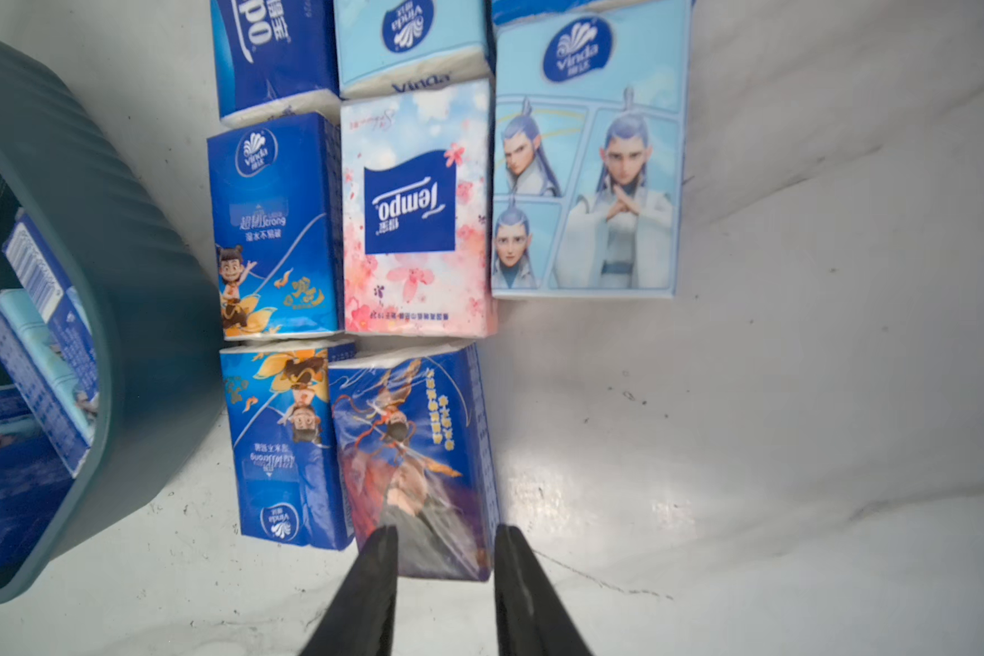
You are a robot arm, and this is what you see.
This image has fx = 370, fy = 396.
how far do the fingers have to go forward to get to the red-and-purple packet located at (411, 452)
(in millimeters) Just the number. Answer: 34
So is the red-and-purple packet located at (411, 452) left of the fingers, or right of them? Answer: left
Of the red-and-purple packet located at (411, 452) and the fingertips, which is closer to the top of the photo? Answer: the red-and-purple packet located at (411, 452)
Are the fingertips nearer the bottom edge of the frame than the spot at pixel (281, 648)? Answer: no
